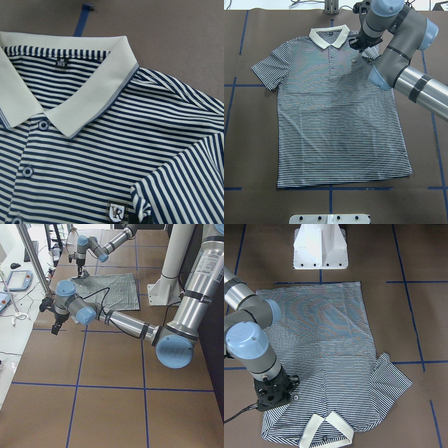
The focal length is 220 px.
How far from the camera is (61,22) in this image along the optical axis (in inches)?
10.91

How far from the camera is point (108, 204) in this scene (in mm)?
212

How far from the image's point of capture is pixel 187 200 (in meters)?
0.174

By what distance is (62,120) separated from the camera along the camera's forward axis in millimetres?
237

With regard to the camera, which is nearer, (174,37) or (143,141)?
(143,141)

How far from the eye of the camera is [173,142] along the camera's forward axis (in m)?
0.225

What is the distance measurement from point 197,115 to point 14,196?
0.680 ft

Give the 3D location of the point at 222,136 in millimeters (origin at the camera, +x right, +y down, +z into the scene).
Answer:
(110, 24, 209)

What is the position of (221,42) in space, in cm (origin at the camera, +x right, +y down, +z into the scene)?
(12.9, -8.3, 25.0)

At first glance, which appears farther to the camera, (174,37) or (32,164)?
(174,37)

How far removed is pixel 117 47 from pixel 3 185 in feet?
0.632

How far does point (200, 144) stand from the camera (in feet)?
0.676

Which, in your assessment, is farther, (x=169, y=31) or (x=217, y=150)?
(x=169, y=31)

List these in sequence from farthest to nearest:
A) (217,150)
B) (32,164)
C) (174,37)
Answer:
(174,37) > (32,164) > (217,150)

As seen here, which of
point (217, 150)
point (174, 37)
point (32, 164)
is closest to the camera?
point (217, 150)

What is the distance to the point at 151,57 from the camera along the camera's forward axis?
0.837 ft

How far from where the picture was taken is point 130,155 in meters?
0.225

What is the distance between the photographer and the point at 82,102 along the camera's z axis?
0.792 ft

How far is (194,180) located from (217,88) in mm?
112

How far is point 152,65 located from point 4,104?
6.84 inches

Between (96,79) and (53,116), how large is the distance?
0.208ft

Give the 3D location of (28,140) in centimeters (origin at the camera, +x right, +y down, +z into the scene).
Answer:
(-9.1, 3.1, 23.9)

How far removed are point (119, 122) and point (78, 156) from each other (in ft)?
0.184
